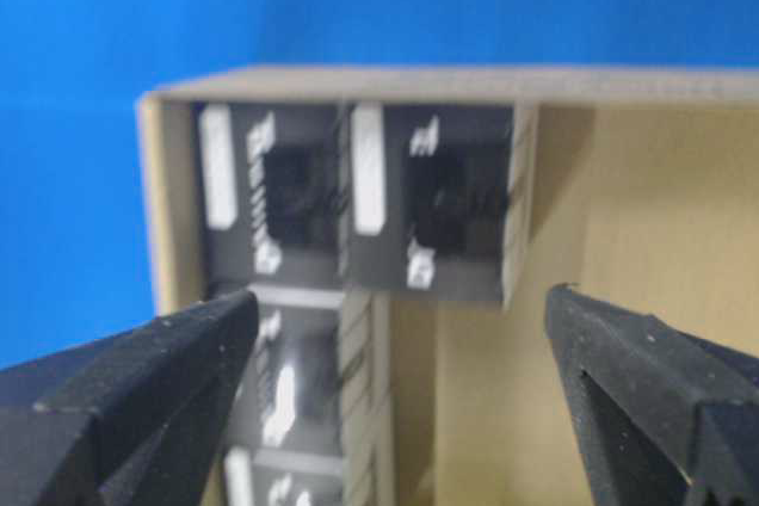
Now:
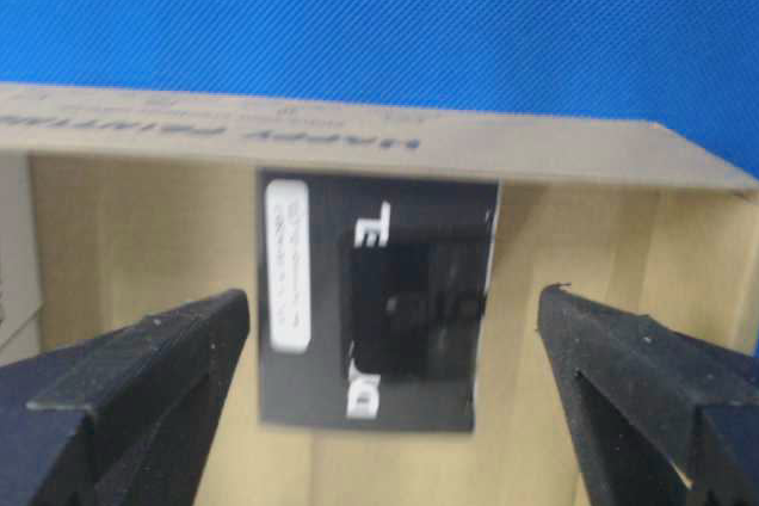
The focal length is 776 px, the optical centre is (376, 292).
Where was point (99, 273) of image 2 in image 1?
hidden
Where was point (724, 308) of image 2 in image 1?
out of view
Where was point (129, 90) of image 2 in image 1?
[473, 70]
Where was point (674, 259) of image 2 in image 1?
out of view
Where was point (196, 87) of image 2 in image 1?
[525, 65]
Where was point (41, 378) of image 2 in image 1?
on the gripper
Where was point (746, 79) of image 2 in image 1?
out of view
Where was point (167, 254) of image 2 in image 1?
hidden
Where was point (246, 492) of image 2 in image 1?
[541, 404]
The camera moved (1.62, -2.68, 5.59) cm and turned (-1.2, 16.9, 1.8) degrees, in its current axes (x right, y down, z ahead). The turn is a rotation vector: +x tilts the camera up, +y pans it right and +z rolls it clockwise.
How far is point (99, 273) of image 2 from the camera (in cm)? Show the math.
In image 1: hidden, so can't triangulate
Depth by eye ≈ 21.4 cm
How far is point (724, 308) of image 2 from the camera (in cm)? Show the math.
In image 1: out of view, so can't triangulate
Depth by eye ≈ 14.8 cm
